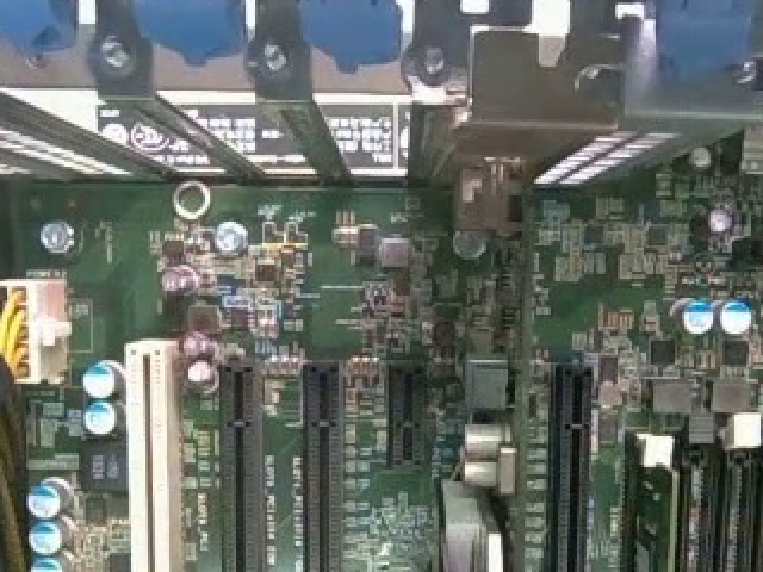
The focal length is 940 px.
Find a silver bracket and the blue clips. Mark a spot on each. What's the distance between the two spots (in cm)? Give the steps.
Silver bracket: pixel (506, 82), depth ≈ 12.2 cm
Blue clips: pixel (184, 5), depth ≈ 10.7 cm
Difference in the image plane ≈ 3.8 cm
Depth difference = 12.2 - 10.7 = 1.5 cm
Distance = sqrt(difference in the image plane^2 + depth difference^2) = sqrt(3.8^2 + 1.5^2) = 4.1 cm
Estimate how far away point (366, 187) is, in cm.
22.8
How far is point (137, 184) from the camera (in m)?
0.226
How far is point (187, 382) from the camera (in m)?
0.228
